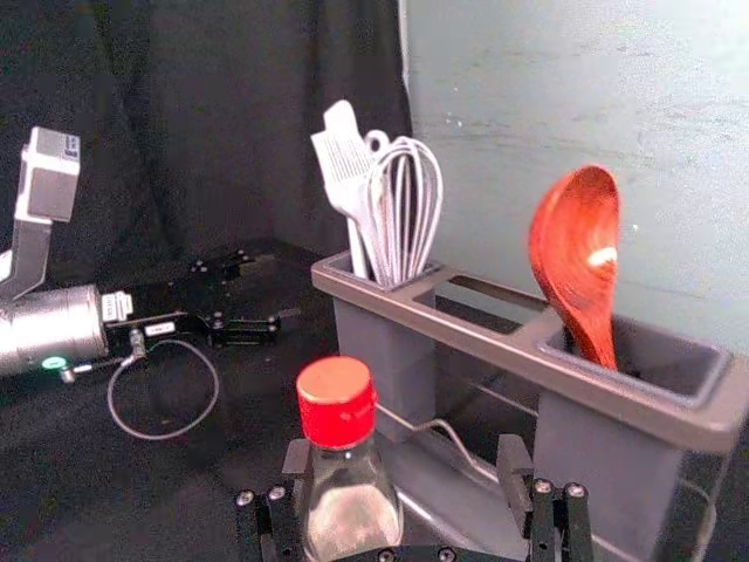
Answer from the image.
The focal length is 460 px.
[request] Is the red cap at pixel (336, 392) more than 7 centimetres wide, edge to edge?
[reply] No
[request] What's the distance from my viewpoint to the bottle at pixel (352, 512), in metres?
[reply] About 0.189 metres
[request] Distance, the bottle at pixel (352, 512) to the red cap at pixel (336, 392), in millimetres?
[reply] About 57 millimetres
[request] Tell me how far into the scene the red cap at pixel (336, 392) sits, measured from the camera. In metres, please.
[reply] About 0.171 metres
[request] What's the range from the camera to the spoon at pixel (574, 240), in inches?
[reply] About 8.3 inches
